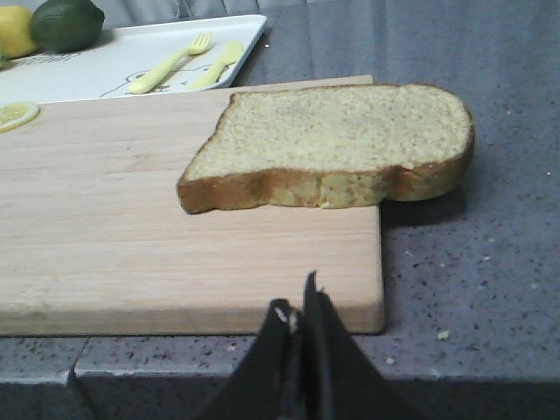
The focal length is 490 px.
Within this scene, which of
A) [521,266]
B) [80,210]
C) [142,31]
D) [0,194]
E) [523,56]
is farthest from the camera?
[142,31]

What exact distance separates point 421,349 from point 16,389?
0.513 feet

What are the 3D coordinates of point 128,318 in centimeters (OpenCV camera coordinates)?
(-6.0, 4.3, 20.1)

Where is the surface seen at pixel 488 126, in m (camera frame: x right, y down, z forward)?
(0.134, -0.054, 0.316)

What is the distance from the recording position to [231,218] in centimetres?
24.1

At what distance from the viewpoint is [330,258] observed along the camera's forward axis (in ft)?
0.670

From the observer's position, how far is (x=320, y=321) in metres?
0.099

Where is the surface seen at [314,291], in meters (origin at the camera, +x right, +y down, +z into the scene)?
(0.012, 0.027, 0.166)

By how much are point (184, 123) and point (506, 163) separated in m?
0.210

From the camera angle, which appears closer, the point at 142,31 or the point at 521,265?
the point at 521,265

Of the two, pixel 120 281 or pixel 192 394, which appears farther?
pixel 120 281

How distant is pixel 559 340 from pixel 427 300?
0.155 feet

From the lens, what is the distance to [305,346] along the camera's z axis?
0.095 metres

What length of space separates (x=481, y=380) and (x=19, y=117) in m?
0.375

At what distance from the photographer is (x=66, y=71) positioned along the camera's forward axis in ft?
1.816

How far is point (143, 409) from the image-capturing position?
19.9cm

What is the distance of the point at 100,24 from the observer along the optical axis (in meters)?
0.625

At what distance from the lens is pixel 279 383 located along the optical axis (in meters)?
0.079

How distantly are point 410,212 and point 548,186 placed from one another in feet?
0.235

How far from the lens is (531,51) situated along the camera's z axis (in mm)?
417

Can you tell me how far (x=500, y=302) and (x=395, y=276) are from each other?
4.2 centimetres

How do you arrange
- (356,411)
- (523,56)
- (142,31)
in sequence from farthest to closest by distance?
(142,31)
(523,56)
(356,411)

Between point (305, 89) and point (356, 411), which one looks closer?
point (356, 411)
